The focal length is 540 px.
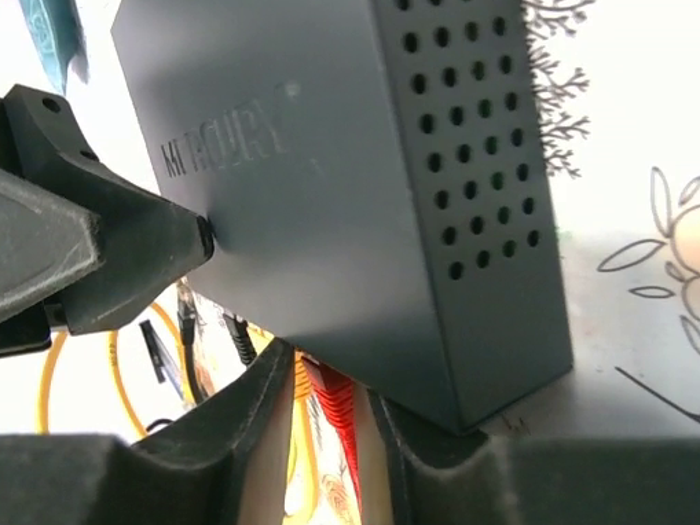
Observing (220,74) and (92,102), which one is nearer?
(220,74)

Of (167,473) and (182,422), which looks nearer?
(167,473)

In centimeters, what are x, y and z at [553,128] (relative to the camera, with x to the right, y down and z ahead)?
(2.9, -1.9, 7.8)

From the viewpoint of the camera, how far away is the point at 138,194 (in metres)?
0.165

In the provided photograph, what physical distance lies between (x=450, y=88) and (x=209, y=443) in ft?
0.192

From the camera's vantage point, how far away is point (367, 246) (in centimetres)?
8.7

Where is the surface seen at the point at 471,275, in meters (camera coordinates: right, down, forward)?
(0.017, 0.002, 0.077)

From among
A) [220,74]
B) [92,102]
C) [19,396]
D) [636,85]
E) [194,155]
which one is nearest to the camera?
[636,85]

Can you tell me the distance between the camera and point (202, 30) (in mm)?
115

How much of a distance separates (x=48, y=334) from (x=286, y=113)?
0.145 m

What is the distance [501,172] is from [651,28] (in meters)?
0.024

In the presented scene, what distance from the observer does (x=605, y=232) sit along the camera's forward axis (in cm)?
7.6

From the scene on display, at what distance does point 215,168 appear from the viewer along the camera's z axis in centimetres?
13.7

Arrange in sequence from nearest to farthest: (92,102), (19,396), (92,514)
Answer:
1. (92,514)
2. (92,102)
3. (19,396)

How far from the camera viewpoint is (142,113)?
186mm

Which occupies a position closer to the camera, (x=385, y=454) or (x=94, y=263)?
(x=385, y=454)

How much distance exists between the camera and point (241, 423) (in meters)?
0.084

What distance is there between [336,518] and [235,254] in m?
0.144

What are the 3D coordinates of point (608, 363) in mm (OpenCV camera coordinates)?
(39, 15, 82)

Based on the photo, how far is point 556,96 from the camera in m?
0.076

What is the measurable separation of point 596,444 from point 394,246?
4.9cm

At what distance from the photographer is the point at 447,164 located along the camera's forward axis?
0.073 m

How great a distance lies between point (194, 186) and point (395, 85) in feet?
0.338
